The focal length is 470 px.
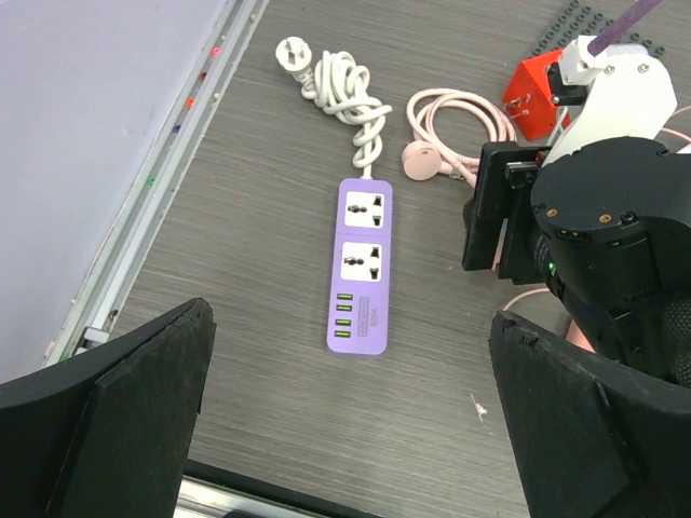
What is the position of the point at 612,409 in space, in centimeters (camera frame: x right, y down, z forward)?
(4.5, 2.6, 7.7)

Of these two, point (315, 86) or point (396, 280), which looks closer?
point (396, 280)

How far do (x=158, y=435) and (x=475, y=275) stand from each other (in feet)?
1.193

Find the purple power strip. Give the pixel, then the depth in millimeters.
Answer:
[363,264], 399 millimeters

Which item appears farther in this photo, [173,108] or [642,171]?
[173,108]

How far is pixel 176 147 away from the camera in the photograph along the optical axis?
486 mm

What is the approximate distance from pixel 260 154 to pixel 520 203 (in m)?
0.274

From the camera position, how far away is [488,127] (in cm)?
48.3

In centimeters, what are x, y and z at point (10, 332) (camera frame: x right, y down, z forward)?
(-27.7, 6.1, 39.3)

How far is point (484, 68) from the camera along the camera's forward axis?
1.692ft

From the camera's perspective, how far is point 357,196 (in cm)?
42.1

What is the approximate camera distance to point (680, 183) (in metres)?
0.165

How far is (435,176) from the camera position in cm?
46.6

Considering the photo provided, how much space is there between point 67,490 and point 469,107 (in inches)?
19.42

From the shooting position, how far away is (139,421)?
0.098 meters

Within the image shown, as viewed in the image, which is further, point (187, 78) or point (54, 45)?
point (187, 78)

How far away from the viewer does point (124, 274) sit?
43.1 cm

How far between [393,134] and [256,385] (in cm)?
28.1

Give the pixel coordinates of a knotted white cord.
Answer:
(342, 92)
